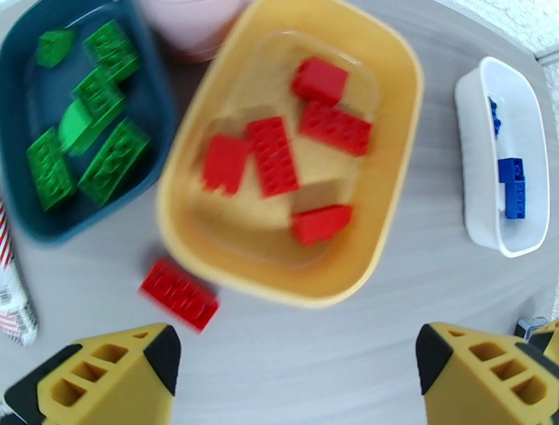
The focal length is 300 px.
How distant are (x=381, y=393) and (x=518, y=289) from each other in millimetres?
304

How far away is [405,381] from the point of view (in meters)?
0.30

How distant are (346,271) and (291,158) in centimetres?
10.2

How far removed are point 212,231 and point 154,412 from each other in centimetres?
18.2

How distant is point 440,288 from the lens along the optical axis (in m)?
0.31

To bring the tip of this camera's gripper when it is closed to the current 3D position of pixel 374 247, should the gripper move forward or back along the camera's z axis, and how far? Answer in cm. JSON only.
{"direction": "forward", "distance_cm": 12.4}

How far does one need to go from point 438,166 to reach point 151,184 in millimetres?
297

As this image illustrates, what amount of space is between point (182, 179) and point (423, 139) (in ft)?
0.84

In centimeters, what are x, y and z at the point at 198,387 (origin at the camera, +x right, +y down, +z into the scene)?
(-9.1, 18.1, 23.8)

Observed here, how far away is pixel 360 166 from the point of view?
275 mm

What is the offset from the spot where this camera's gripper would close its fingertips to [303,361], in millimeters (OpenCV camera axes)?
(12, 108, 175)

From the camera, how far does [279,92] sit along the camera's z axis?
0.843ft

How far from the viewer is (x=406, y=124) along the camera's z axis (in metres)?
0.23

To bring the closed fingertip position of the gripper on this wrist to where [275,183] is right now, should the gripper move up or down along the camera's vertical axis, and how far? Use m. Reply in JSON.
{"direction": "up", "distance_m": 0.066}

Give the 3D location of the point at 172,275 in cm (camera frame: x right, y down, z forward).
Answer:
(-9.4, 5.6, 21.7)

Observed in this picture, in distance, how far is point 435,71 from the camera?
313 millimetres

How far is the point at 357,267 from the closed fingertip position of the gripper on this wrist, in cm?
14.1

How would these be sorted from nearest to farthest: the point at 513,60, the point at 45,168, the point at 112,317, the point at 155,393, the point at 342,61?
the point at 155,393
the point at 45,168
the point at 112,317
the point at 342,61
the point at 513,60

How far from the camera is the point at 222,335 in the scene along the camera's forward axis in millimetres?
246

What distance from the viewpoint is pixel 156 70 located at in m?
0.17

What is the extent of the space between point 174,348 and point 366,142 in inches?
9.06

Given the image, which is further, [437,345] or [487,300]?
[487,300]

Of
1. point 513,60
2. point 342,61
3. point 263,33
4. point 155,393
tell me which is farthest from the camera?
point 513,60

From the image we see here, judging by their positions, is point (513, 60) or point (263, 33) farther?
point (513, 60)

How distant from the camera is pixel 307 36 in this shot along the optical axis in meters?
0.26

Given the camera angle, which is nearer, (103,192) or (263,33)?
(103,192)

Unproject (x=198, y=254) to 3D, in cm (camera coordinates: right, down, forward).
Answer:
(-6.3, 3.4, 19.7)
